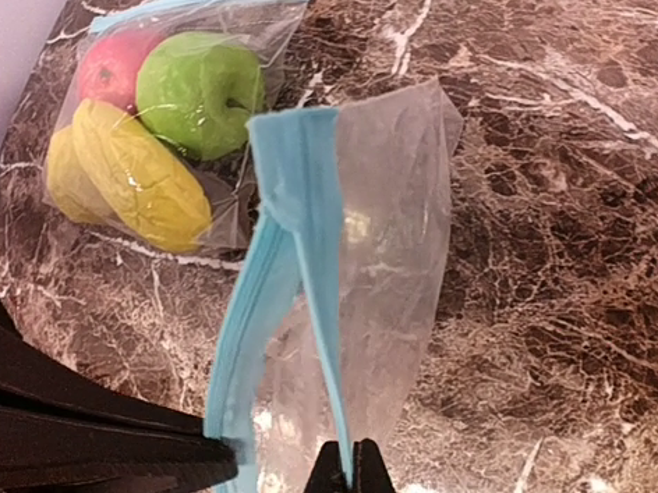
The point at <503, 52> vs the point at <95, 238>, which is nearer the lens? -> The point at <503, 52> is in front.
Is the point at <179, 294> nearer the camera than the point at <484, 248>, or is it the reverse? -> The point at <484, 248> is the nearer one.
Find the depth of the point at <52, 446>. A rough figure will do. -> The depth is 9 cm.
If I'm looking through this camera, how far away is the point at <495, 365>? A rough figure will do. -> Maybe 21 cm.
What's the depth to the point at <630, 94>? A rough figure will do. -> 20 cm.
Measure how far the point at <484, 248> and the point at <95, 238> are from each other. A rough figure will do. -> Roughly 29 cm in a straight line.
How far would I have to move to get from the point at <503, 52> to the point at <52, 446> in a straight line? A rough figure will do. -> I get 26 cm.
